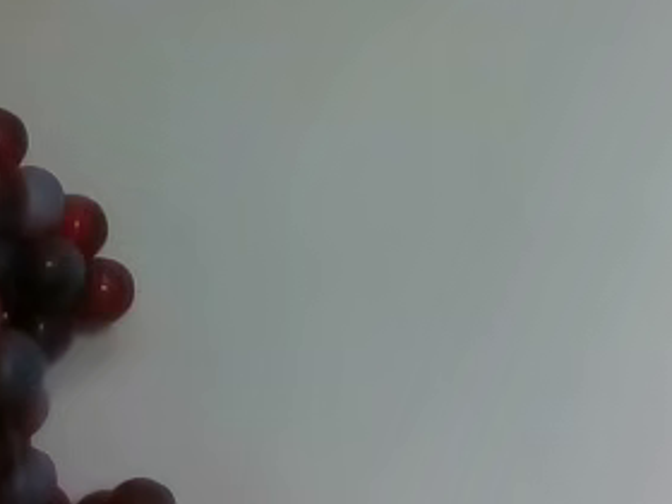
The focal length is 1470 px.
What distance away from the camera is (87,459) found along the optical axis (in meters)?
0.39

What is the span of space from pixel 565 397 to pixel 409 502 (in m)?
0.05

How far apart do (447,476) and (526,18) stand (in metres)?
0.16

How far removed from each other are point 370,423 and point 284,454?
2.4 centimetres

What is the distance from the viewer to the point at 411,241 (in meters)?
0.42

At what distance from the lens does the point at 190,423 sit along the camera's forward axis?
1.304ft

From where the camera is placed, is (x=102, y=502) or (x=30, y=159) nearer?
(x=102, y=502)

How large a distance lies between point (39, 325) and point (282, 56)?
0.12 m

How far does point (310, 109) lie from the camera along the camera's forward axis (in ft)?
1.48

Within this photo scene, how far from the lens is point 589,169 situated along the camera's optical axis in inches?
17.21

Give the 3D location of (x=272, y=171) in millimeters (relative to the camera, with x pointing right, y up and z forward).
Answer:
(-19, 24, 439)

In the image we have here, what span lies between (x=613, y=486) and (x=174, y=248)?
0.14 meters

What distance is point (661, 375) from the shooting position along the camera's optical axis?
15.83 inches

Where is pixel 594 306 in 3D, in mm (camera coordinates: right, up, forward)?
(73, -15, 413)

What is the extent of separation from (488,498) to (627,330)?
64mm

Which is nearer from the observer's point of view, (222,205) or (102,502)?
(102,502)

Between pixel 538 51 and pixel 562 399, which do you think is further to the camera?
pixel 538 51

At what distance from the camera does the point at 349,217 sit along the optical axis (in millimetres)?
430

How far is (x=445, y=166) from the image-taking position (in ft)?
1.44

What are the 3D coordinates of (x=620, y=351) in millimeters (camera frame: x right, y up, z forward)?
(79, -27, 406)

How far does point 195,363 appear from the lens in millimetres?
407
